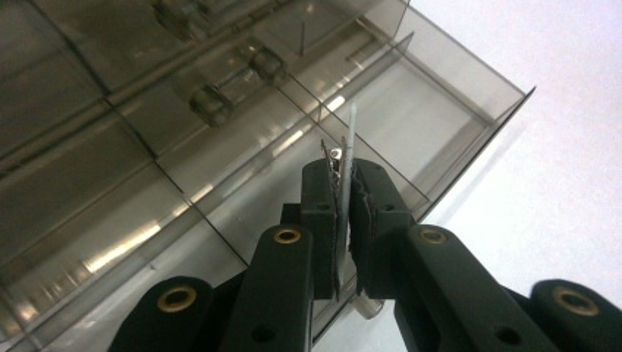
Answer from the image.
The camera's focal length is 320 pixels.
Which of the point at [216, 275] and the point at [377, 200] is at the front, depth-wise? the point at [377, 200]
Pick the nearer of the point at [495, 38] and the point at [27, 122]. the point at [27, 122]
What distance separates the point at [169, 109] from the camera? 9.8 centimetres
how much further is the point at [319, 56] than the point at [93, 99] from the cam 10.5 centimetres
